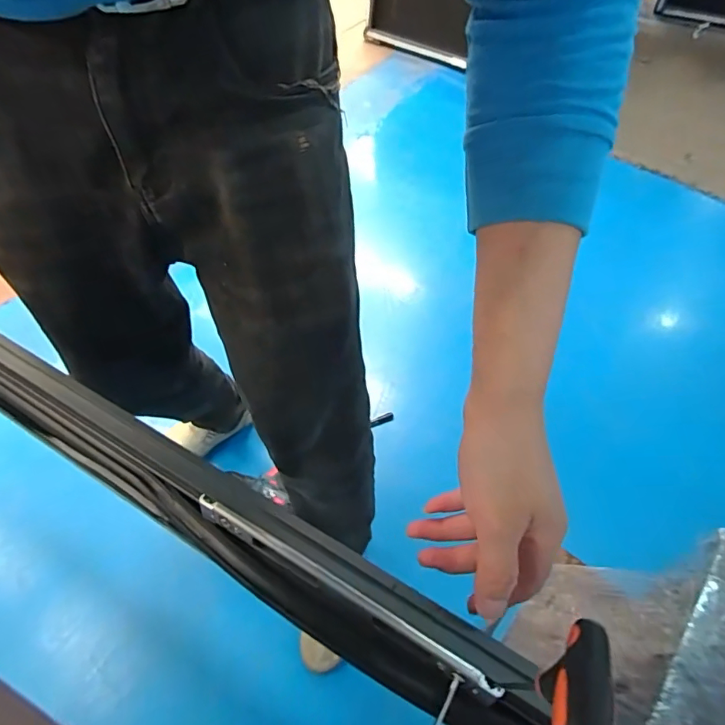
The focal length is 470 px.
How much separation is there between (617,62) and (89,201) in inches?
16.49

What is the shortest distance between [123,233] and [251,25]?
0.217m

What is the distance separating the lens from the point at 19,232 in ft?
1.436

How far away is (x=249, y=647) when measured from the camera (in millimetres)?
830

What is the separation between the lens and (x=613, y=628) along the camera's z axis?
41.4cm

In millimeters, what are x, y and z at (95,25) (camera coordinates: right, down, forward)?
(-187, -237, 332)

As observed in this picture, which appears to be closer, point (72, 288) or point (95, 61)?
point (95, 61)

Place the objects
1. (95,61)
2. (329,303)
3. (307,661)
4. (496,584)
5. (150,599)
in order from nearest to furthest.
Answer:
(496,584)
(95,61)
(329,303)
(307,661)
(150,599)

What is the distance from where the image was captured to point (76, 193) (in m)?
0.420

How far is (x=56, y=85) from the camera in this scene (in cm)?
36.1

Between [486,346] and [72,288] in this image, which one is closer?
[486,346]

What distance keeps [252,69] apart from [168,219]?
0.492 ft

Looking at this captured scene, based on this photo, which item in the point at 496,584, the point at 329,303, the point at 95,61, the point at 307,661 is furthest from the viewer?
the point at 307,661

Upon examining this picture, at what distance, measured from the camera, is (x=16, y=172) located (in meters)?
0.405

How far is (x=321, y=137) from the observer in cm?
40.1

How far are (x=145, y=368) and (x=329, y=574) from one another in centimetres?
41.4

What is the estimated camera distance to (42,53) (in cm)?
34.6

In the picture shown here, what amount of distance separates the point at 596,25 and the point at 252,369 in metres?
0.369

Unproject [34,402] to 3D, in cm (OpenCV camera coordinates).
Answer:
(-28.2, 3.4, 40.7)

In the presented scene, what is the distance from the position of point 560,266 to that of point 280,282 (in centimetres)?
25.4

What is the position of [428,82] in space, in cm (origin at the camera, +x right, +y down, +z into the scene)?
(28.0, -119.1, 201.6)

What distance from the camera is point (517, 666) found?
0.919 feet

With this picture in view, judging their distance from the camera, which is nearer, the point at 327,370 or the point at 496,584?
the point at 496,584
